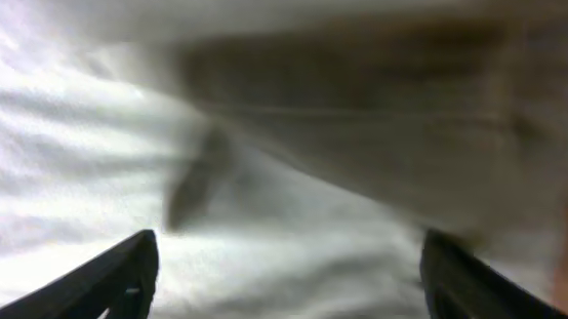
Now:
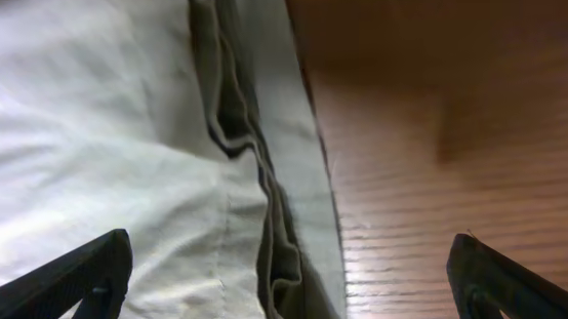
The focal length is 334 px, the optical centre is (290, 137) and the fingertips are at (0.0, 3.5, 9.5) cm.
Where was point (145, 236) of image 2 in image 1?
[282, 285]
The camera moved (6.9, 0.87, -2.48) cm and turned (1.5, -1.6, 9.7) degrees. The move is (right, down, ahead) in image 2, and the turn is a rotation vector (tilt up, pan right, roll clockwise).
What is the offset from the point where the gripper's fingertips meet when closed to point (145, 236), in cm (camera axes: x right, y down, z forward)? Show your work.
In image 1: (282, 285)
Lens distortion: small
Without the rotation = (282, 285) rotated by (-1.5, 1.6, -9.7) degrees = (317, 294)
Shift in x = 317 - 145 = 172 px
Pixels from centre = 317 - 290 = 27 px
Depth = (focal length × move right - pixels from centre × move ahead) / shift = (334 × 6.9 - 27 × (-2.48)) / 172 = (2304.6 - (-66.96)) / 172 = 2371.56 / 172 = 13.8 cm
Right of the camera = (x - centre x) × depth / focal length = (145 - 290) × 13.8 / 334 = -6.0 cm
Down from the camera = (y - centre y) × depth / focal length = (236 - 137) × 13.8 / 334 = 4.1 cm
Offset = (right, down, depth) - fingertips = (-6.0, 4.1, 13.8) - (0.0, 3.5, 9.5) = (-6.0, 0.6, 4.3) cm
Is that point where the fingertips would close? no
